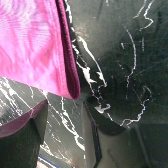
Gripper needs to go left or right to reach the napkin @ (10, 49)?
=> Left.
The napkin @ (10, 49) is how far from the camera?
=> 16.5 centimeters.
